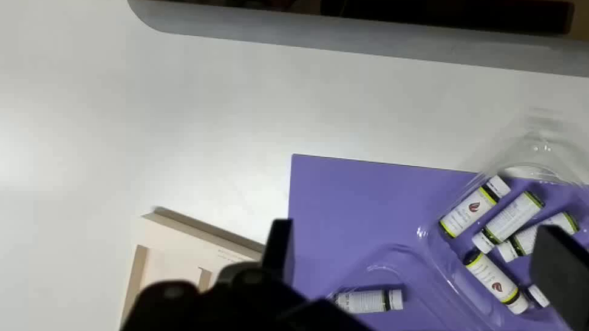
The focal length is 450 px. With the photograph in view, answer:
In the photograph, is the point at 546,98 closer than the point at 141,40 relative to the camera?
Yes

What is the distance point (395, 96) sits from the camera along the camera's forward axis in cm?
46.8

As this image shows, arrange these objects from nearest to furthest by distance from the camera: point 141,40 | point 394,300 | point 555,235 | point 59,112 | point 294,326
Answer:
point 294,326 < point 555,235 < point 394,300 < point 141,40 < point 59,112

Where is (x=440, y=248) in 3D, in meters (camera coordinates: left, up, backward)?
(-0.162, -0.092, -0.479)

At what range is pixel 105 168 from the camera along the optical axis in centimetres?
56.9

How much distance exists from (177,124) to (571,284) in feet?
1.547

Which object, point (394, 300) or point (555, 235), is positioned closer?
point (555, 235)

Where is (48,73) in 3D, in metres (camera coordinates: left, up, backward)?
(0.292, 0.109, -0.566)

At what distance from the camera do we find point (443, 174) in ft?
1.528

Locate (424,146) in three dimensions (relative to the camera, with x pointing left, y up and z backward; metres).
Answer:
(-0.139, 0.021, -0.467)

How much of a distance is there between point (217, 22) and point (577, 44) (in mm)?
371

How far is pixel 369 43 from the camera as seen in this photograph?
46.7 cm

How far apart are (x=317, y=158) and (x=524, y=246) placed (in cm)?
23.7

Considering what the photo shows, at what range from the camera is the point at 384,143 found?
0.478 m

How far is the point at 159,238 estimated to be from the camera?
0.536 metres

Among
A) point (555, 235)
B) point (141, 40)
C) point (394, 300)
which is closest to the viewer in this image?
point (555, 235)

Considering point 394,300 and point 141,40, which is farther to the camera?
point 141,40

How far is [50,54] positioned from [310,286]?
0.414m

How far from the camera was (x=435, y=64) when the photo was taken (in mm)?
453

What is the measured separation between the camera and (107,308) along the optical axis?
0.606 metres

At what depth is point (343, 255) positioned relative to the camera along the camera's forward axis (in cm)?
51.0

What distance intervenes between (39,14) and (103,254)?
11.66 inches

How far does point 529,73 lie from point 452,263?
0.703ft
